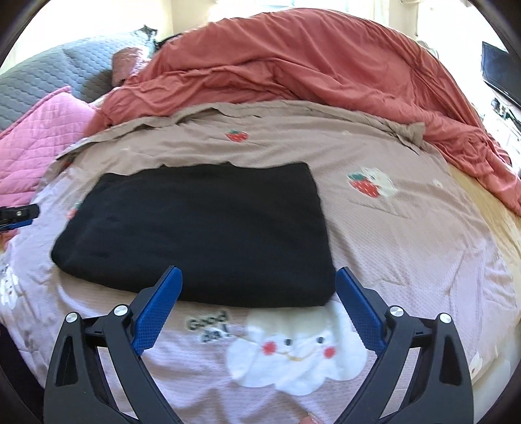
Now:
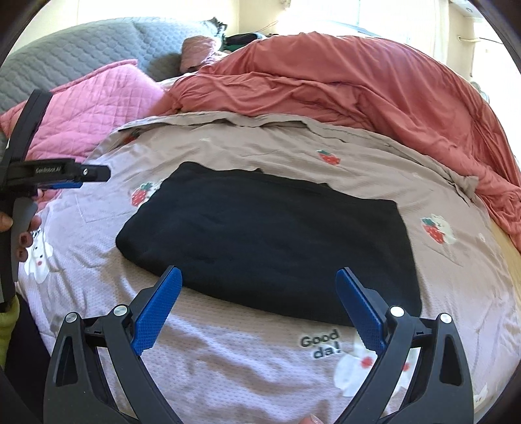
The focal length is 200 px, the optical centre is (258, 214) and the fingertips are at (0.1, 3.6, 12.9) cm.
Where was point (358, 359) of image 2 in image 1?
[254, 344]
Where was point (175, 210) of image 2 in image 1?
[90, 219]
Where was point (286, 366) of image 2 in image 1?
[174, 350]
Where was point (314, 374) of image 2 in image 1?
[204, 359]
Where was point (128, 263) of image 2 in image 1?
[62, 273]
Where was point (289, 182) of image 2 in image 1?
[190, 169]
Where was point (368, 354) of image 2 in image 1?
[272, 339]
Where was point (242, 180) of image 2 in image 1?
[146, 179]
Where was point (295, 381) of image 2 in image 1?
[183, 366]
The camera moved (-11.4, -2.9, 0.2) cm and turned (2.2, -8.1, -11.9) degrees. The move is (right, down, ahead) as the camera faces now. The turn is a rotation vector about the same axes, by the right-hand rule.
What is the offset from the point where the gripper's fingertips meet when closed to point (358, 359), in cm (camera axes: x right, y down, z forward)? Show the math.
Same point in image 1: (254, 344)
Lens distortion: too large to triangulate
Depth ≈ 15.4 cm
Right of the camera ≈ 10.8 cm
Down from the camera ≈ 15.6 cm
From the fingertips = (right, down, depth) − fingertips = (10.8, 15.6, 15.4) − (0.1, 3.6, 12.9) = (10.7, 12.0, 2.5) cm
Would closing now pinch that exact spot? no
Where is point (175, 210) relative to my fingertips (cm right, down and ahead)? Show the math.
Same point in image 1: (90, 219)
Lens distortion: too large to triangulate
Depth ≈ 27.8 cm
Right of the camera ≈ -12.2 cm
Down from the camera ≈ -0.6 cm
From the fingertips = (right, down, depth) − fingertips = (-12.2, -0.6, 27.8) − (0.1, 3.6, 12.9) = (-12.3, -4.2, 14.9) cm
Would closing now pinch that exact spot? no
